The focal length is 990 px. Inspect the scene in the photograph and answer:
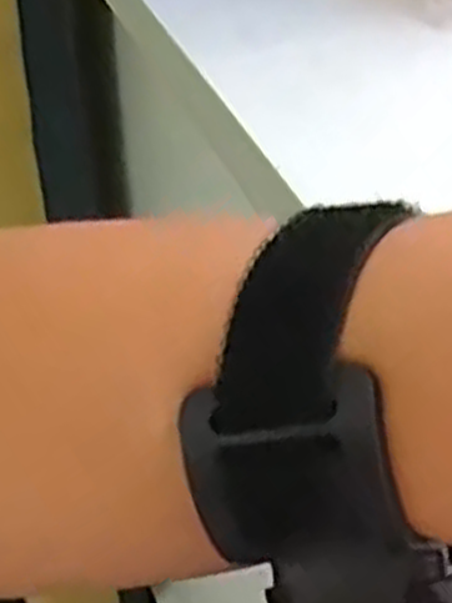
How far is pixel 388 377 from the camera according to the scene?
15.5 cm

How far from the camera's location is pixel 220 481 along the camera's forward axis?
0.542 ft

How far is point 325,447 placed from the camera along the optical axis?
0.158 m

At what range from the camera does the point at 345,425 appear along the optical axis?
0.157 meters

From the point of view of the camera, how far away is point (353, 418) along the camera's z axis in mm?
157

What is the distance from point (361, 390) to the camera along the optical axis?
15.7cm

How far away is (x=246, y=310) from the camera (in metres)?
0.170
